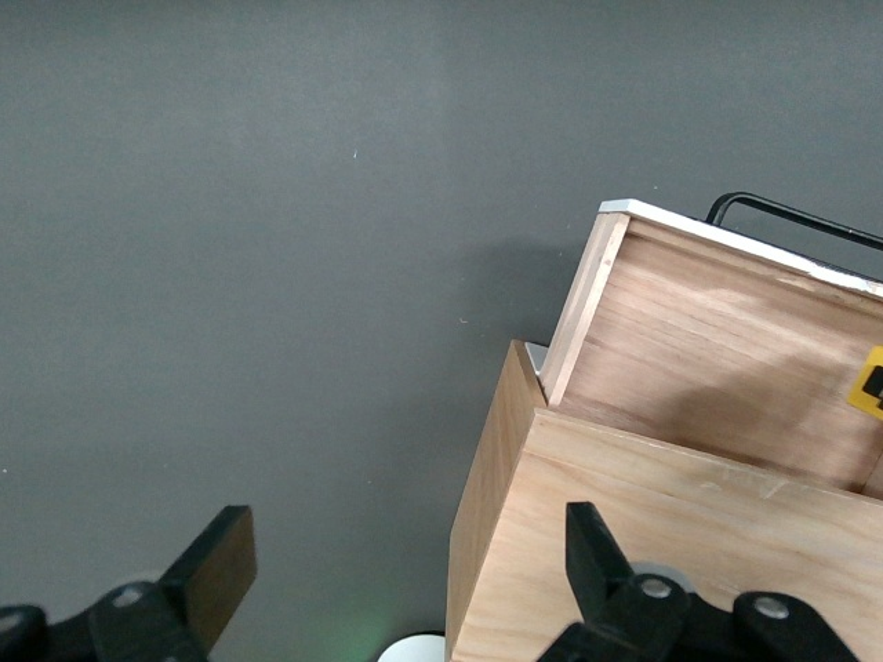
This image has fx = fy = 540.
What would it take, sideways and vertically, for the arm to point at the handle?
24 centimetres right, then 14 centimetres up
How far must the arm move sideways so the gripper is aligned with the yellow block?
32 centimetres right
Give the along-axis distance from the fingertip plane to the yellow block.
23 centimetres
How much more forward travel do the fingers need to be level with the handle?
25 centimetres
